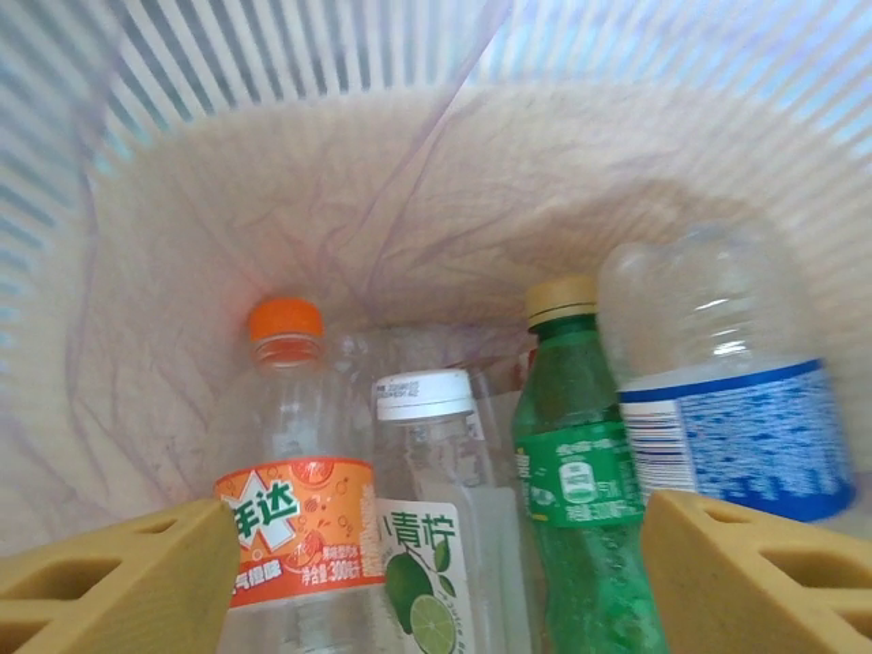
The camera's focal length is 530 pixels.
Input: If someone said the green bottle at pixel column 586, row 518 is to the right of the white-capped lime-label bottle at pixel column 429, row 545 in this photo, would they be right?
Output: yes
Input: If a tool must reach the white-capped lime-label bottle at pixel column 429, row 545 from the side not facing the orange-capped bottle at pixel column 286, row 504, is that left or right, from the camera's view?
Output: right
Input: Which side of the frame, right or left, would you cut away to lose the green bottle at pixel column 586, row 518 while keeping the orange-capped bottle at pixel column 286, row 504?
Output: right
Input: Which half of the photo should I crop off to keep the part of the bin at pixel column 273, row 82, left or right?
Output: right
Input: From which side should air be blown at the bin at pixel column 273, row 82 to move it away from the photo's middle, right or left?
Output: right
